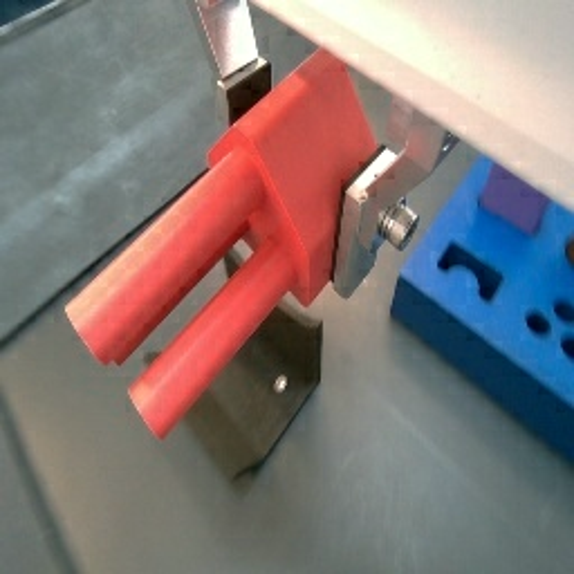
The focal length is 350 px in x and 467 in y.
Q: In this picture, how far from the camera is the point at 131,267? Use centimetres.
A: 10.2 cm
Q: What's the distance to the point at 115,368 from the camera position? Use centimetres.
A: 35.1 cm
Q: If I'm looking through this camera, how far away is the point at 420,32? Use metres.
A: 0.067 m
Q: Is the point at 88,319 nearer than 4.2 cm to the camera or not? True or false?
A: False
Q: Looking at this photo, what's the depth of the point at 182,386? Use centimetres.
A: 11.0 cm
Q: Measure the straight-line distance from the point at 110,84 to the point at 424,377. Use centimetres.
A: 44.0 cm
